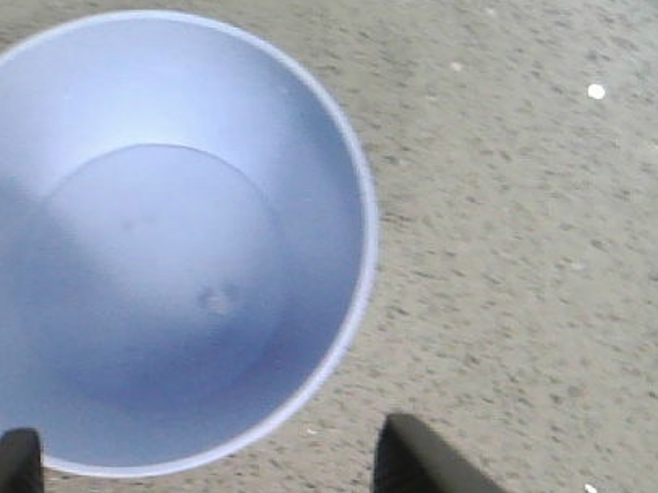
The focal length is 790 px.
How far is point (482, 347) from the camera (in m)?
0.304
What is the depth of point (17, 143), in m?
0.294
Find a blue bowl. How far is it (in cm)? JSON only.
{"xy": [133, 232], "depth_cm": 31.9}
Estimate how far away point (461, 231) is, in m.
0.317
